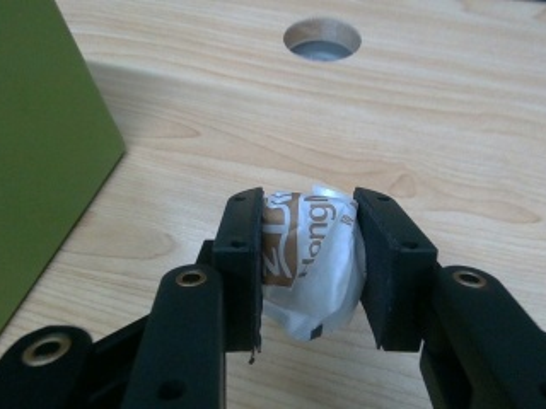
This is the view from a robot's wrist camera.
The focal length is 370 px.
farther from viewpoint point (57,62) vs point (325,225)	point (57,62)
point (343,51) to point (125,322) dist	21 cm
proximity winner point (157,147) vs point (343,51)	point (157,147)
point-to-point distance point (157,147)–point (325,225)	12 cm
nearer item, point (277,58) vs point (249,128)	point (249,128)
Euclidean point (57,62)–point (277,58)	13 cm
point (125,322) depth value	14 cm
